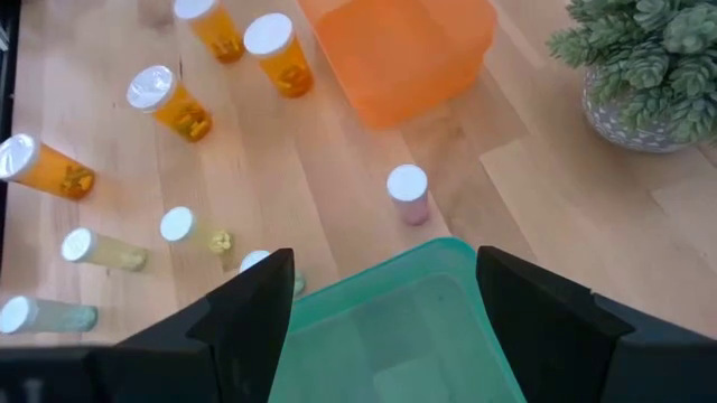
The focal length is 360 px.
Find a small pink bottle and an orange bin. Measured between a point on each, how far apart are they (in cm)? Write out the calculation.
Small pink bottle: at (407, 184), depth ≈ 23.8 cm
Orange bin: at (404, 46), depth ≈ 36.0 cm
Gap across the image ≈ 14.4 cm
Depth gap = 36.0 - 23.8 = 12.2 cm
Straight-line distance = √(gap across the image² + depth gap²) = √(14.4² + 12.2²) = 18.9 cm
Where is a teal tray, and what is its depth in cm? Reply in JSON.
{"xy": [392, 341], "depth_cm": 26.3}
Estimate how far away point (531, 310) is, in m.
0.079
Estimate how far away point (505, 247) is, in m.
0.270
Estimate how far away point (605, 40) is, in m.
0.211
